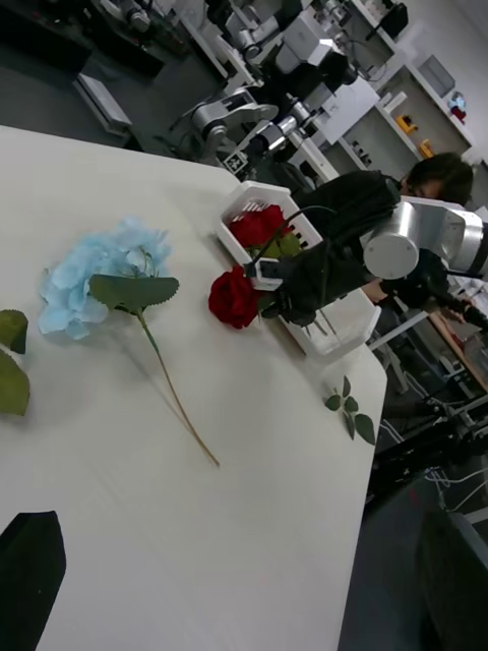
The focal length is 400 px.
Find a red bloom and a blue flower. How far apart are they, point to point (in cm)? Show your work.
Red bloom: at (234, 299), depth ≈ 60.3 cm
Blue flower: at (66, 292), depth ≈ 38.2 cm
Offset across the image ≈ 15.7 cm
Depth offset = 60.3 - 38.2 = 22.1 cm
Straight-line distance = sqrt(offset across the image^2 + depth offset^2) = sqrt(15.7^2 + 22.1^2) = 27.1 cm
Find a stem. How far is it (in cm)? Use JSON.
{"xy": [210, 455], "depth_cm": 44.2}
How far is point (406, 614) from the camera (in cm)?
187.2
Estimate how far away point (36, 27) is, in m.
2.132
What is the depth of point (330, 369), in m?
0.825
